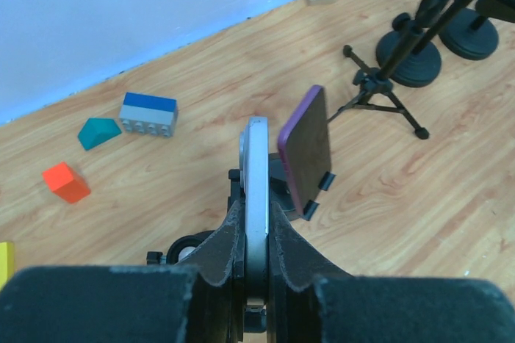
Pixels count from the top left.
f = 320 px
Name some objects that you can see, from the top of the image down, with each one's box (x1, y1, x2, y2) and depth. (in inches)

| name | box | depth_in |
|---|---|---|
| black stand | [439, 8, 499, 60] | 21.9 |
| black stand | [328, 45, 430, 140] | 16.5 |
| blue and gray block | [119, 93, 179, 137] | 15.5 |
| green block | [78, 118, 121, 151] | 15.4 |
| black stand | [228, 153, 300, 221] | 16.0 |
| orange block | [43, 162, 90, 203] | 13.1 |

